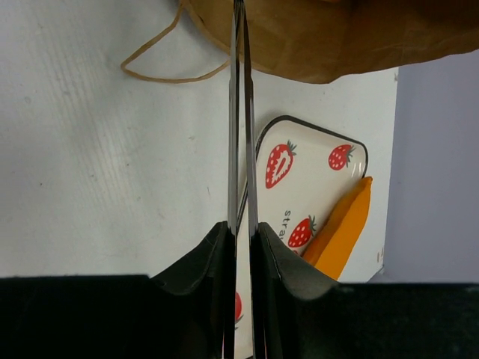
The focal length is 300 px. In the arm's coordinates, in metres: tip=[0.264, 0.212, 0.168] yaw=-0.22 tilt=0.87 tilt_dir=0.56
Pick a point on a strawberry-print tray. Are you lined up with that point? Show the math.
Strawberry-print tray: pixel (308, 164)
Going straight down, the gripper lands at: (131, 163)
Error right in the image ≈ 0.245 m
Error up in the image ≈ -0.038 m
Image right, in the arm's axes = (cos(yaw), sin(yaw)) = (cos(-0.22), sin(-0.22)) = (0.976, -0.218)
Image up, in the arm's axes = (-sin(yaw), cos(yaw)) = (0.218, 0.976)
Move = error right · image right + error up · image up = 0.245 · (0.976, -0.218) + (-0.038) · (0.218, 0.976) = (0.231, -0.090) m
Goal = tip + move = (0.264, 0.212) + (0.231, -0.090) = (0.495, 0.122) m
Distance to move = √(0.231² + (-0.090)²) = 0.248 m
Lined up (within 0.02 m)? 0.248 ≥ 0.02, so no
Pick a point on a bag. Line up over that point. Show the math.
Bag: pixel (313, 41)
Going straight down, the gripper lands at: (131, 163)
Error right in the image ≈ 0.153 m
Error up in the image ≈ 0.106 m
Image right, in the arm's axes = (cos(yaw), sin(yaw)) = (cos(-0.22), sin(-0.22)) = (0.976, -0.218)
Image up, in the arm's axes = (-sin(yaw), cos(yaw)) = (0.218, 0.976)
Move = error right · image right + error up · image up = 0.153 · (0.976, -0.218) + 0.106 · (0.218, 0.976) = (0.172, 0.070) m
Goal = tip + move = (0.264, 0.212) + (0.172, 0.070) = (0.436, 0.282) m
Distance to move = √(0.172² + 0.070²) = 0.186 m
Lined up to begin with (within 0.02 m)? 0.186 ≥ 0.02, so no
